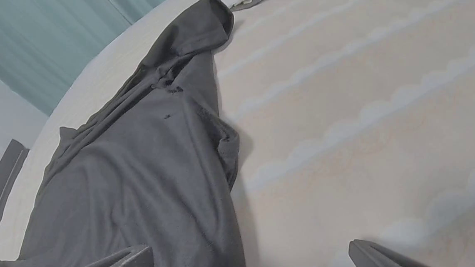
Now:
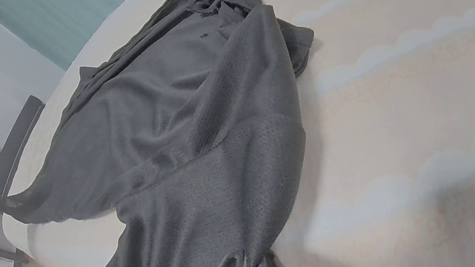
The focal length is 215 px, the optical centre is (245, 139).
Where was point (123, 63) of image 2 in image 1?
[99, 130]
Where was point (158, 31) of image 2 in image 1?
[129, 102]
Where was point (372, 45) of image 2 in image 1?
[301, 140]
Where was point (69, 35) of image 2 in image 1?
[50, 80]
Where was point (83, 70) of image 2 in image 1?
[63, 130]
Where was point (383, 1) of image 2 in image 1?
[317, 87]
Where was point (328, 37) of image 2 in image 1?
[265, 130]
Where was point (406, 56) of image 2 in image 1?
[329, 151]
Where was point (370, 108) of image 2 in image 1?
[292, 205]
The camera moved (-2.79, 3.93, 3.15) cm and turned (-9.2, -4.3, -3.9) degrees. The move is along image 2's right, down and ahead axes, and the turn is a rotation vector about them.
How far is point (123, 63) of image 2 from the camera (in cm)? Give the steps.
Match in image 1: (99, 130)
Lens distortion: too large to triangulate
Estimated depth ≈ 32.6 cm
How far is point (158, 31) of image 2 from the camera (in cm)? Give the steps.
Match in image 1: (129, 102)
Lens distortion: too large to triangulate
Estimated depth ≈ 30.3 cm
